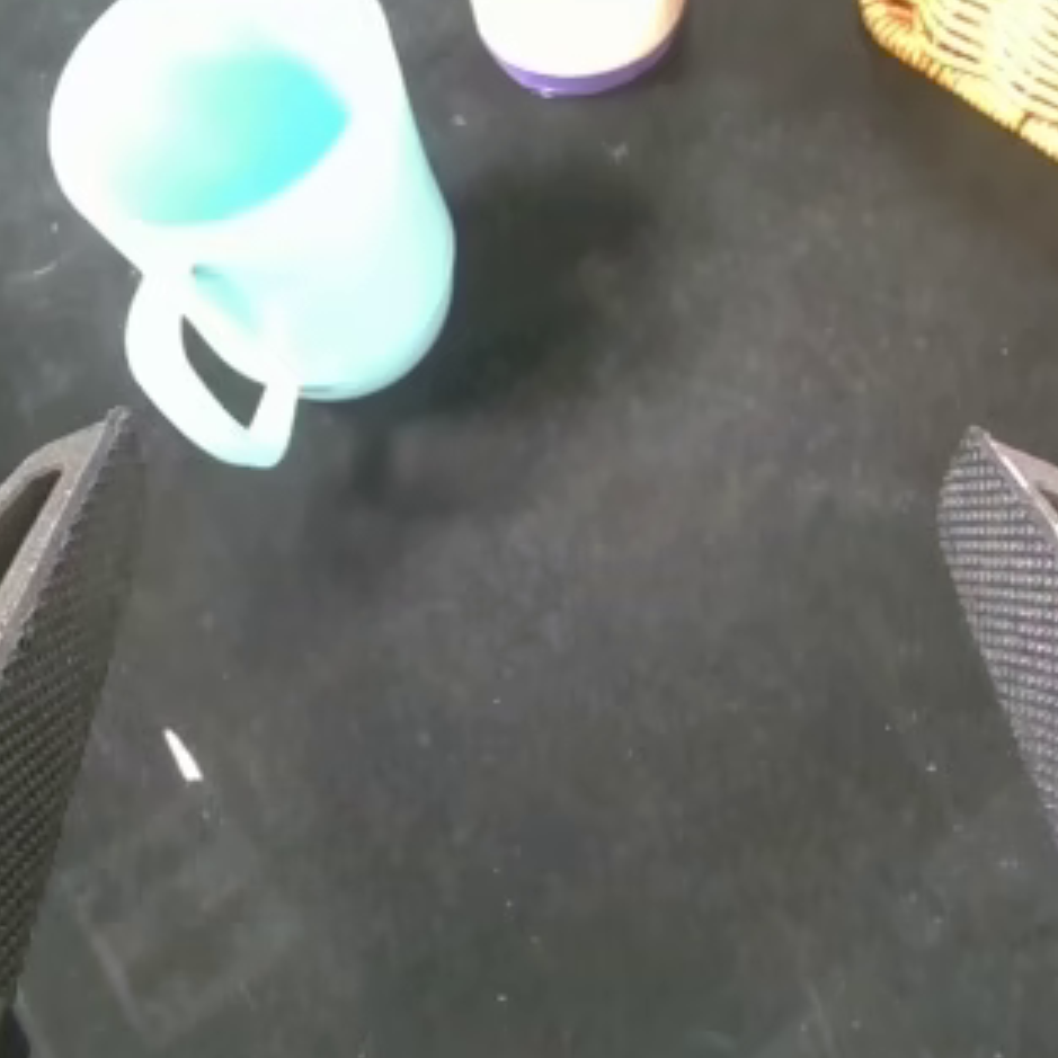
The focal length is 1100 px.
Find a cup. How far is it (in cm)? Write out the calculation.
Location: (231, 126)
Edges: (122, 252), (418, 137)
Size in pixels = √((418 - 122)² + (252 - 137)²) = 318 px
True size ≈ 7.2 cm
Depth = focal length · true size / size in pixels = 1100 · 7.2 / 318 = 24.9 cm
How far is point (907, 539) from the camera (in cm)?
26.0
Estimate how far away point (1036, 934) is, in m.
0.227
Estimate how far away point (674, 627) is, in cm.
26.6
